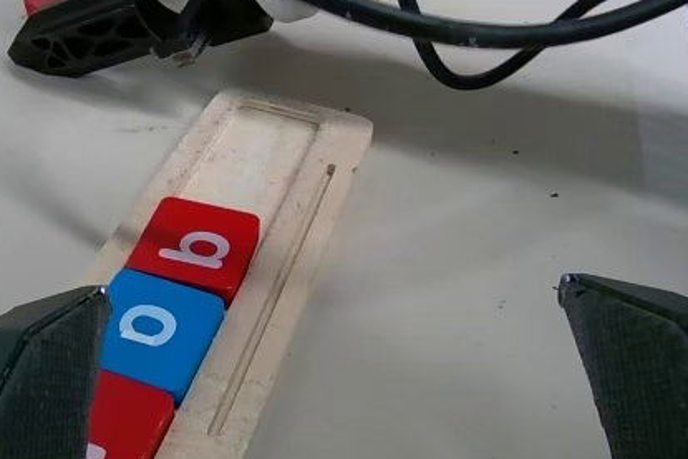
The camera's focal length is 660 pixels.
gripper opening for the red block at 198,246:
3.2 centimetres
